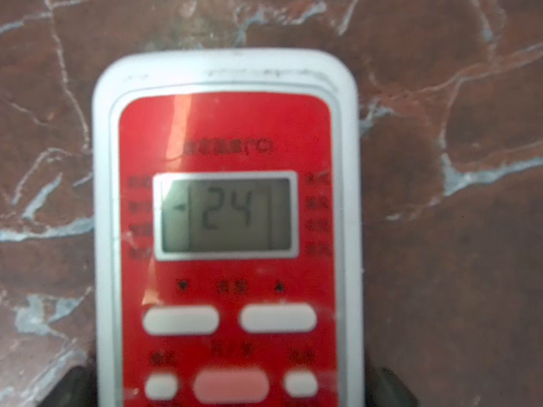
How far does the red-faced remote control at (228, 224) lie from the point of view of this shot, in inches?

3.2

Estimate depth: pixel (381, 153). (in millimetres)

101

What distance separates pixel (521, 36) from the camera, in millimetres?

102

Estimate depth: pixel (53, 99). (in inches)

3.6

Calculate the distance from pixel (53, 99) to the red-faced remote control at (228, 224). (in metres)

0.051

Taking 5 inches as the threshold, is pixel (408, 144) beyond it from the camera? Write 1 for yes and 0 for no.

0

